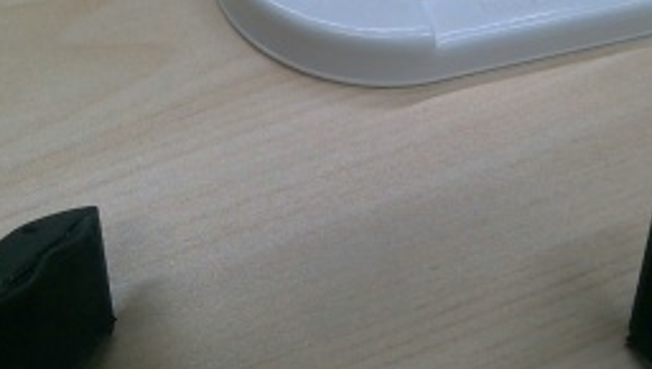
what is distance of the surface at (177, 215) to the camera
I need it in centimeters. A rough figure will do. 11 centimeters
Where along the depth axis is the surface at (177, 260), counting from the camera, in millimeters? 103 millimeters
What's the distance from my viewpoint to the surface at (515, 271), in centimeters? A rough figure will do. 10 centimeters
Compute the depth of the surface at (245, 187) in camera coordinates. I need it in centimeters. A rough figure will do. 11 centimeters
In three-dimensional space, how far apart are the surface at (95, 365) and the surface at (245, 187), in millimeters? 42 millimeters
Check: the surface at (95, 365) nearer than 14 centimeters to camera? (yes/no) yes
